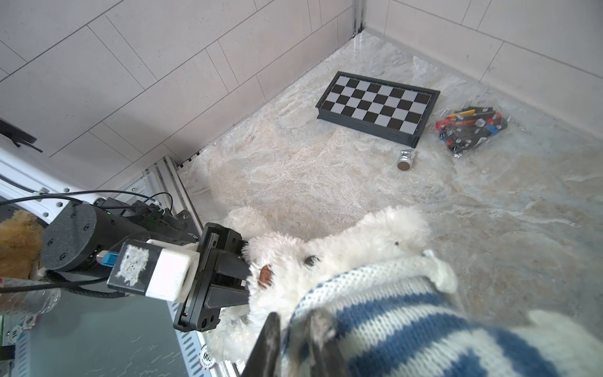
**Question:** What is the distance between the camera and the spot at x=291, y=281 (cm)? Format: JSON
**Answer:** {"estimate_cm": 12.3}

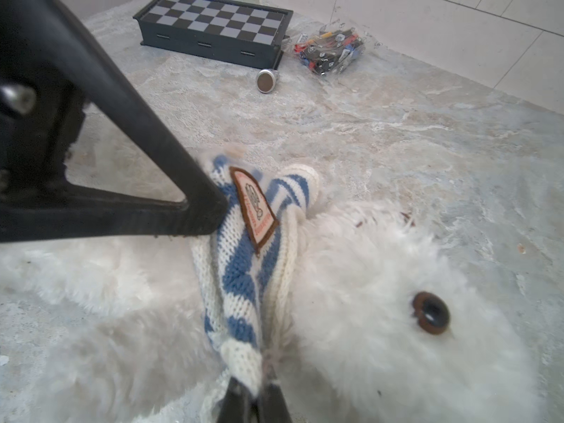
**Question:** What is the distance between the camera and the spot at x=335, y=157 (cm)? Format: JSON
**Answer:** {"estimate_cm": 32.4}

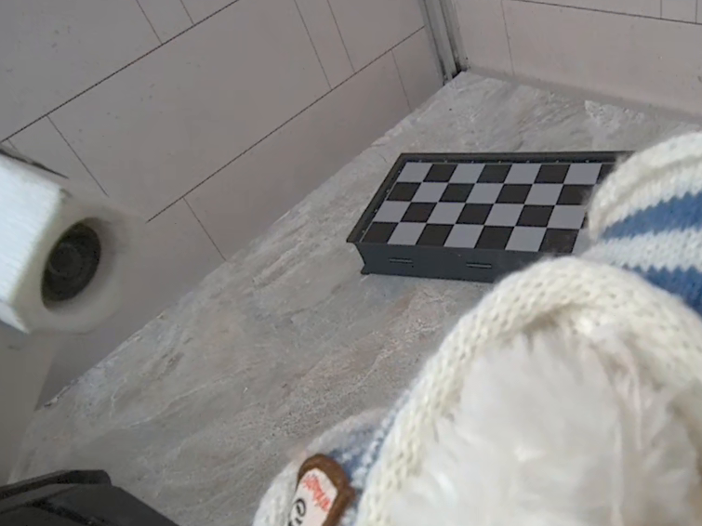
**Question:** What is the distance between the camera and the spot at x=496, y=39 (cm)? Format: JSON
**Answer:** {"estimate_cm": 79.6}

